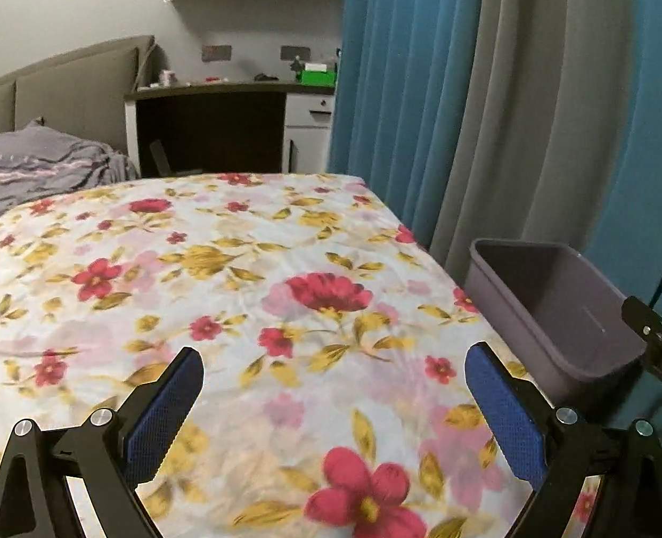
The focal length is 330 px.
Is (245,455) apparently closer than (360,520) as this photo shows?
No

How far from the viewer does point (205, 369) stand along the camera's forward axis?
23.3cm

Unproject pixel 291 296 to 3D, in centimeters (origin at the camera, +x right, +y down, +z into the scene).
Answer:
(-4.0, 2.8, 32.2)

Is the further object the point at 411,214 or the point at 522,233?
the point at 411,214

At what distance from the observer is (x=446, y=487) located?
168mm

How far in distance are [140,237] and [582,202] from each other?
640 millimetres

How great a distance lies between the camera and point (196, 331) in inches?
10.48

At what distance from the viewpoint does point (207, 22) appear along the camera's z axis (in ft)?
4.38

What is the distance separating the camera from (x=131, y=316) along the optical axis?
0.27m

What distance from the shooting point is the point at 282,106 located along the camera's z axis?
1.28 metres

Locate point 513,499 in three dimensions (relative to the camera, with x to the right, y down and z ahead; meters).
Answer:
(0.124, 0.160, 0.154)

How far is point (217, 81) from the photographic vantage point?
57.54 inches

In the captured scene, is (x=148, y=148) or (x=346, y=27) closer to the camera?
(x=346, y=27)

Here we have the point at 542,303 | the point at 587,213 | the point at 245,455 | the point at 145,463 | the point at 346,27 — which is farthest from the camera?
the point at 346,27

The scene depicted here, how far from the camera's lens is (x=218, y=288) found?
31.9 centimetres

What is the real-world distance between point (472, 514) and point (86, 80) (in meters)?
2.01

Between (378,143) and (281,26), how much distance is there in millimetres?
1224

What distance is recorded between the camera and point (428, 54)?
0.58m

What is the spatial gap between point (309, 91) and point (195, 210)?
1.03m

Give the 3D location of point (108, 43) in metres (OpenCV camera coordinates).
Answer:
(-1.252, -1.243, 1.150)

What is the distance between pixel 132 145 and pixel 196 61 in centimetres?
71.7

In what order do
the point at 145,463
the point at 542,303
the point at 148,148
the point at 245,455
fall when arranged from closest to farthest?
1. the point at 145,463
2. the point at 245,455
3. the point at 542,303
4. the point at 148,148

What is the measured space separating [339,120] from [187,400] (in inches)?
51.50
